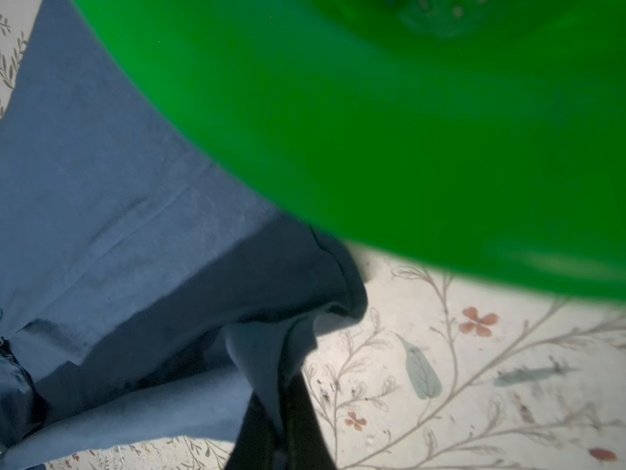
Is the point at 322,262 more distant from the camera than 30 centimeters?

nope

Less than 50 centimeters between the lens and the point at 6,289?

yep

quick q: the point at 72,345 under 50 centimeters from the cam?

yep

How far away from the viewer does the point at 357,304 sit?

13.4 centimeters

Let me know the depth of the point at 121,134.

13.9 centimeters

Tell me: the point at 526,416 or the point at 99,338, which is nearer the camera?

the point at 526,416

